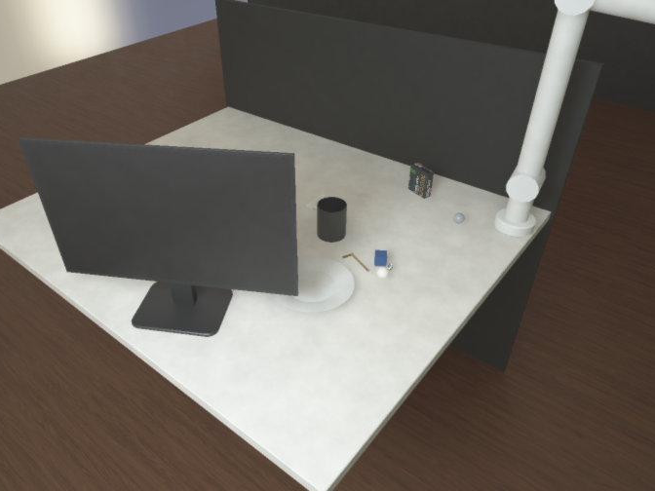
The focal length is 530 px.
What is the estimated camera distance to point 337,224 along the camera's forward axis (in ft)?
4.927

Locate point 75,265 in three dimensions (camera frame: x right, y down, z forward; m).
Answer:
(-0.617, 0.049, 1.260)

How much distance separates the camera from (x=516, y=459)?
5.963 ft

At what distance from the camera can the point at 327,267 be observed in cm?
142.9

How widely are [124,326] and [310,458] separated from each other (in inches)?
22.11

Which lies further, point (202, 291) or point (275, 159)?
point (202, 291)

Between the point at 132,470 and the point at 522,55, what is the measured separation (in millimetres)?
1748

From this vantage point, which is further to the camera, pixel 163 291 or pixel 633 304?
pixel 633 304

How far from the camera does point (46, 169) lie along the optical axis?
3.603 ft

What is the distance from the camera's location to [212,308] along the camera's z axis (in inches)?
50.96

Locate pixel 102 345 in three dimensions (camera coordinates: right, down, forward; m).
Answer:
(-0.942, 0.419, 2.166)

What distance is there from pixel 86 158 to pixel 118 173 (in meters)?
0.072

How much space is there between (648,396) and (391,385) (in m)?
1.394

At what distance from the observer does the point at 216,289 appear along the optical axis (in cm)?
134.9

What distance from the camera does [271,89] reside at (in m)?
2.121

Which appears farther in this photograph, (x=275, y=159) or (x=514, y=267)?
(x=514, y=267)

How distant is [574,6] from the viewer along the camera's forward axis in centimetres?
120.4
